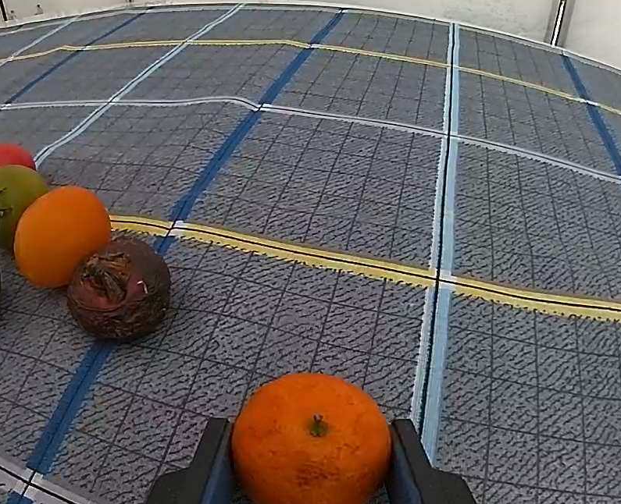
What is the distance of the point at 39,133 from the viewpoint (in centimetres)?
25.5

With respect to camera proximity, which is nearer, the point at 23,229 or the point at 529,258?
the point at 23,229

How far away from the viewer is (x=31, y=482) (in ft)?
0.35

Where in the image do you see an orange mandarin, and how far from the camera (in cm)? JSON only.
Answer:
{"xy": [311, 445], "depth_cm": 9.5}

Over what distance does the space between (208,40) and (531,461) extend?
1.179 ft

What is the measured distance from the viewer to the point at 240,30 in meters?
0.37

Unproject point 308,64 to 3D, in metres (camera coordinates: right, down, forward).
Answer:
(-0.001, -0.128, 0.308)

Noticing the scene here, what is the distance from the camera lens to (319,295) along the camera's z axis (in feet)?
0.53

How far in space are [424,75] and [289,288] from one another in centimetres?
20.9

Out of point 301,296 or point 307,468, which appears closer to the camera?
point 307,468

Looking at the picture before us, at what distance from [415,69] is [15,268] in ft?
0.88

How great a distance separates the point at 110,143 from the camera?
0.24 metres

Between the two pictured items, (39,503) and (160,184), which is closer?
(39,503)

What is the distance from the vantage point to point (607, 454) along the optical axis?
11.5 centimetres

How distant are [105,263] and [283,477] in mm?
90

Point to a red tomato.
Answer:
(1, 161)

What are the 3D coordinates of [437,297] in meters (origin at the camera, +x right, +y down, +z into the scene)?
(0.043, 0.015, 0.160)

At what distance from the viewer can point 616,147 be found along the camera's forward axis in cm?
25.0

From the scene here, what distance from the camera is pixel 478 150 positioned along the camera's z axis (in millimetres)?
231

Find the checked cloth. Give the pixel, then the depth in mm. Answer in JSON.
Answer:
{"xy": [545, 249], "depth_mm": 179}
